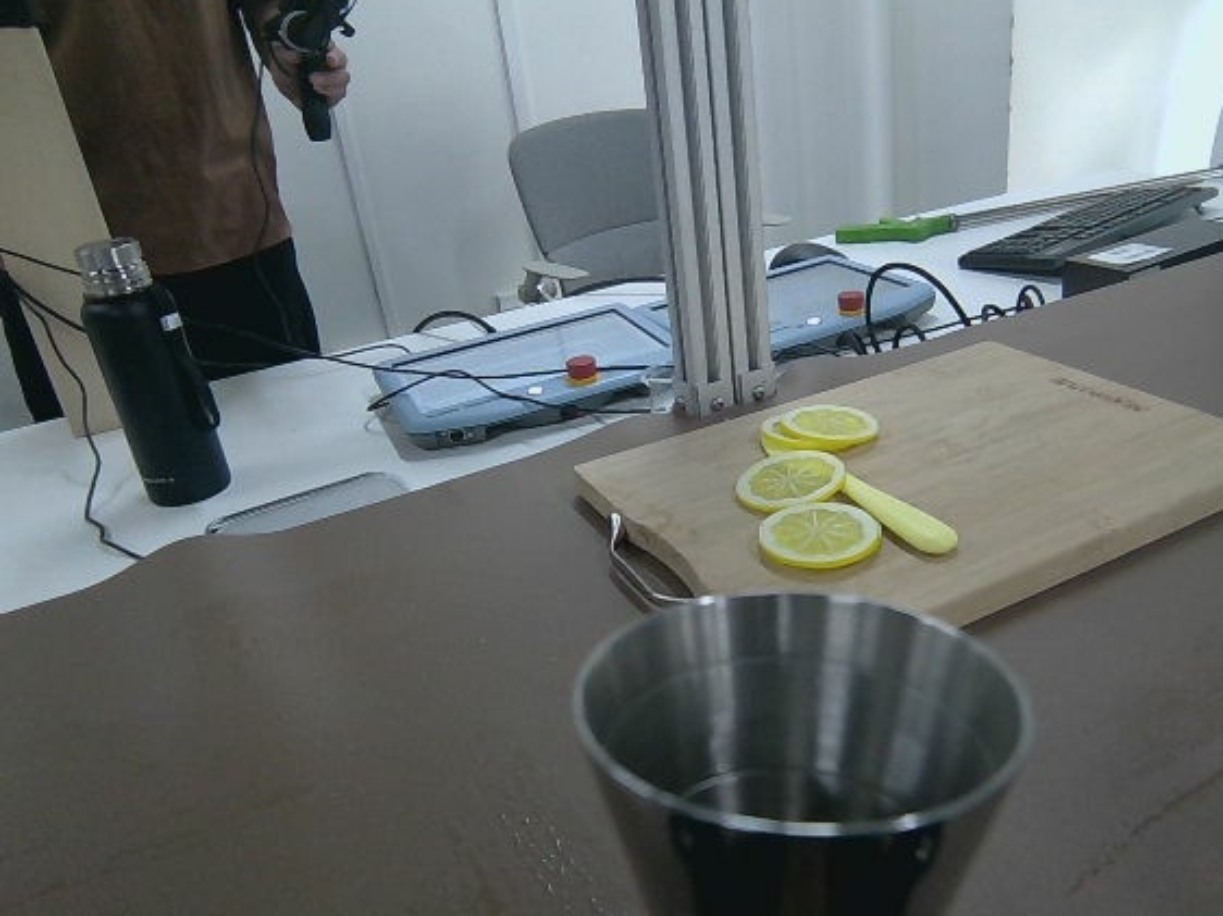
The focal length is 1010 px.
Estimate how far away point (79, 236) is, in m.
1.018
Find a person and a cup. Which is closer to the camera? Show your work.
Person: at (173, 138), depth ≈ 133.6 cm
Cup: at (799, 780), depth ≈ 19.0 cm
Compare the depths: 19.0 < 133.6
Closer to the camera: cup
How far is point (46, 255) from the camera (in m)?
1.004
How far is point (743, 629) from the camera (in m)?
0.192
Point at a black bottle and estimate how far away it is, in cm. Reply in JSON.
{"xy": [151, 375], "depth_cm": 84.6}
